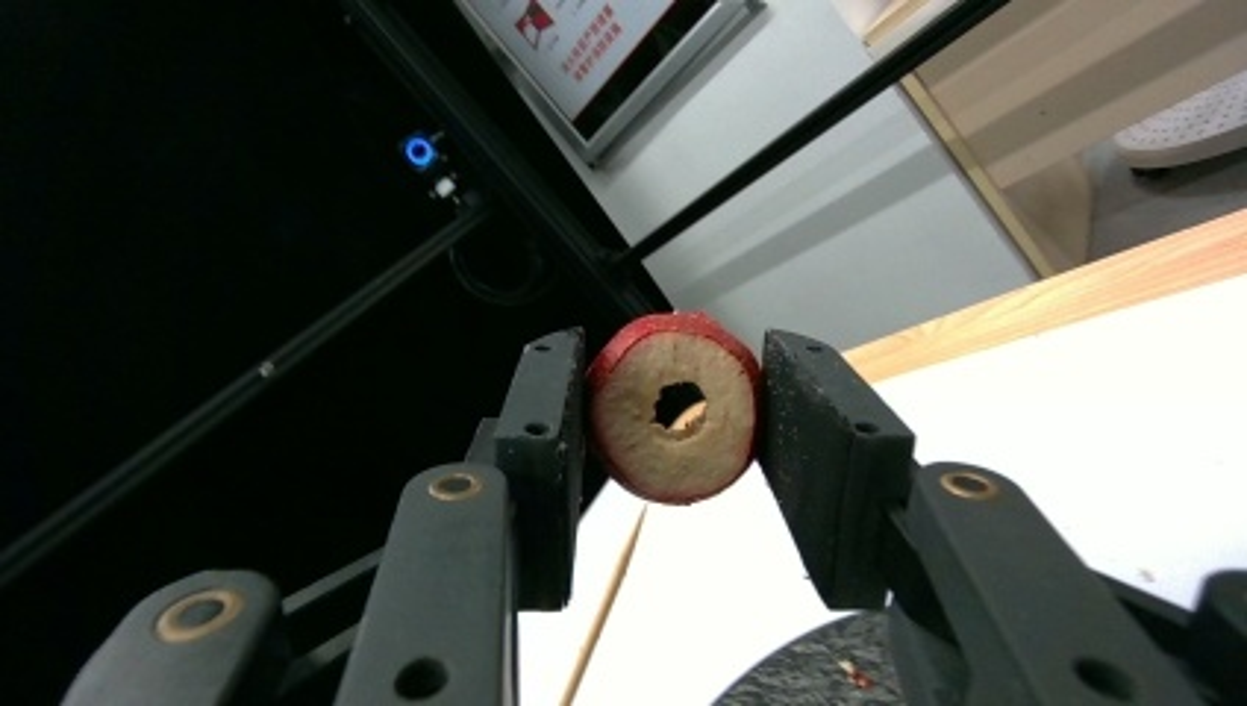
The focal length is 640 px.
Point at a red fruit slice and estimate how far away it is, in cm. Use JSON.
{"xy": [672, 372], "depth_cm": 10.2}
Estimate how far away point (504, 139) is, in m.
1.502
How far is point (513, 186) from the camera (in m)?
1.491
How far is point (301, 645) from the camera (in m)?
0.062
